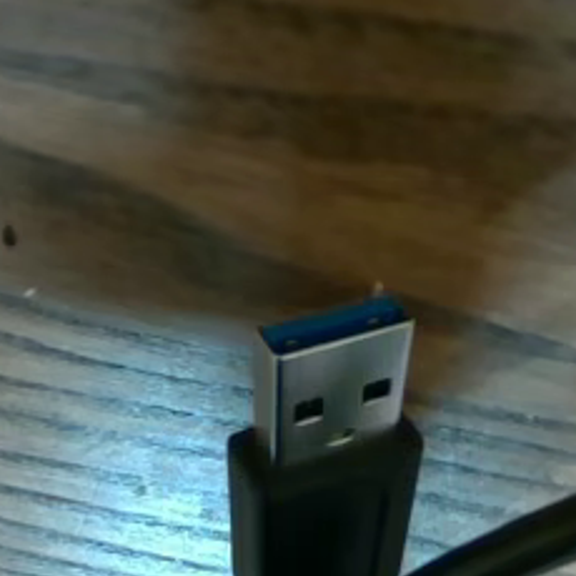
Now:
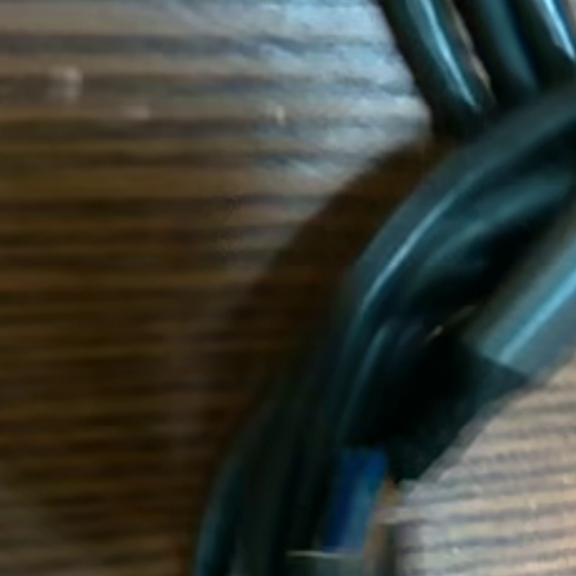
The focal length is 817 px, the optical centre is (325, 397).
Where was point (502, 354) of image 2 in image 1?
out of view
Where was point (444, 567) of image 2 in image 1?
out of view
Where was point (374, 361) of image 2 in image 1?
out of view
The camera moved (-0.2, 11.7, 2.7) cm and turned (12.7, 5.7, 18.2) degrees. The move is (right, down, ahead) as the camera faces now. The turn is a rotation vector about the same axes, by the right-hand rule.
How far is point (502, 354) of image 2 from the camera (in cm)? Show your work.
Match in image 1: out of view, so can't triangulate
Depth ~ 8.4 cm
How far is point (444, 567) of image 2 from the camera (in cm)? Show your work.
Match in image 1: out of view, so can't triangulate
Depth ~ 10.4 cm
